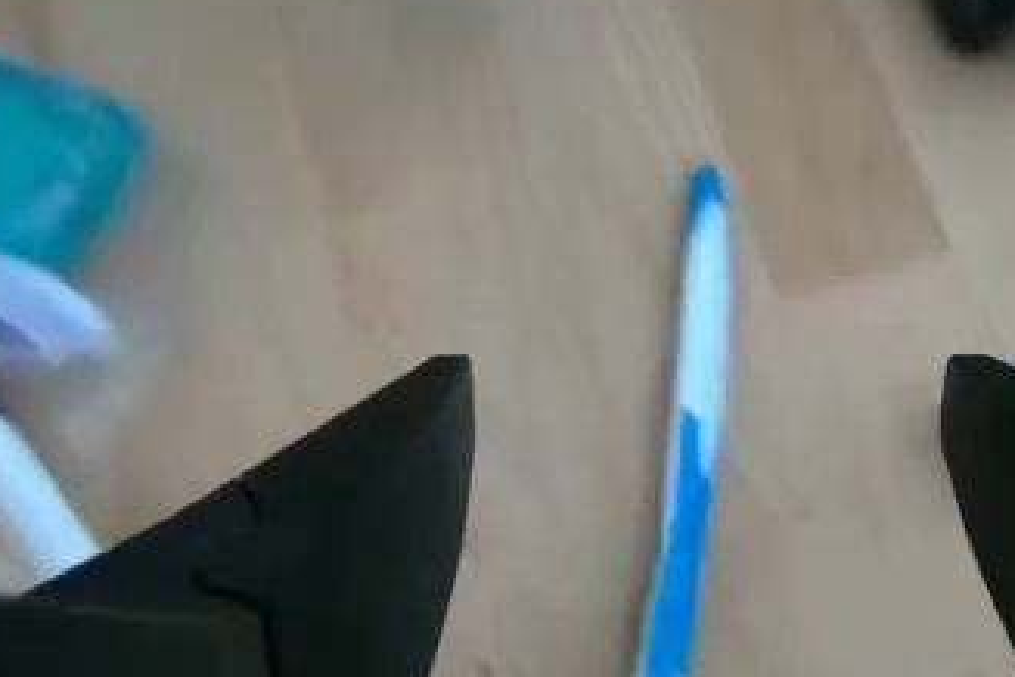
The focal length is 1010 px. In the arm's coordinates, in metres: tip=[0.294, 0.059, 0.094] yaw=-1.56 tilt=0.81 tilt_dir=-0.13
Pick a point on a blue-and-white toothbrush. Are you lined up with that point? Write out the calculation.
Blue-and-white toothbrush: at (681, 470)
Going straight down, the gripper lands at: (587, 527)
Error right in the picture ~ 0.018 m
Error up in the picture ~ 0.011 m
Picture right, in the arm's axes = (cos(yaw), sin(yaw)) = (cos(-1.56), sin(-1.56)) = (0.011, -1.000)
Picture up, in the arm's axes = (-sin(yaw), cos(yaw)) = (1.000, 0.011)
Move = error right * picture right + error up * picture up = 0.018 * (0.011, -1.000) + 0.011 * (1.000, 0.011) = (0.011, -0.018) m
Target = tip + move = (0.294, 0.059) + (0.011, -0.018) = (0.305, 0.041) m
Distance to move = sqrt(0.011**2 + (-0.018)**2) = 0.021 m
Lined up (within 0.02 m)? 0.021 >= 0.02, so no
